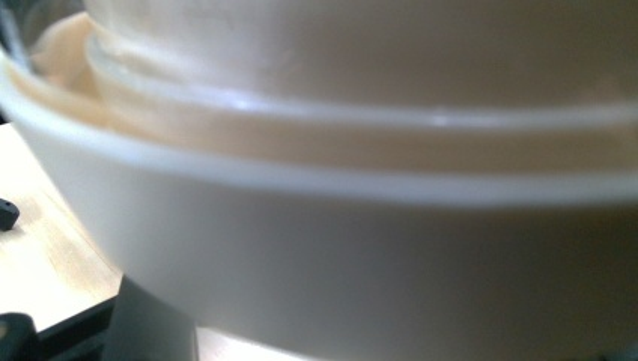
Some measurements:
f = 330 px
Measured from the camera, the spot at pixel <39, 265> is twenty-four centimetres away.
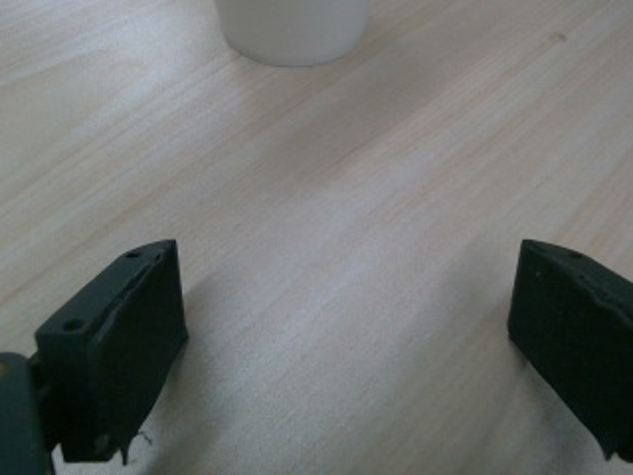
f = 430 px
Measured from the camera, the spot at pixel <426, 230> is twelve centimetres away.
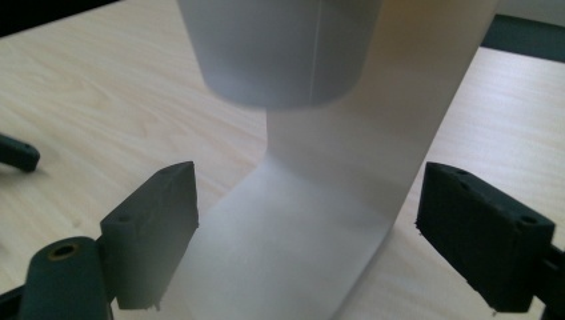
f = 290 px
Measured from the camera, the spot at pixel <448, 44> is eleven centimetres away.
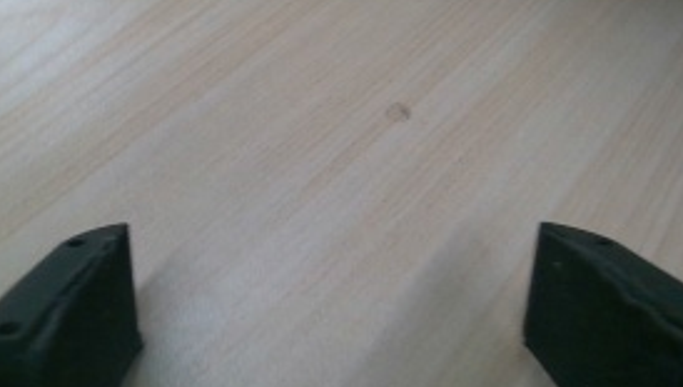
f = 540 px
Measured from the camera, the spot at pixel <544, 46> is sixteen centimetres away.
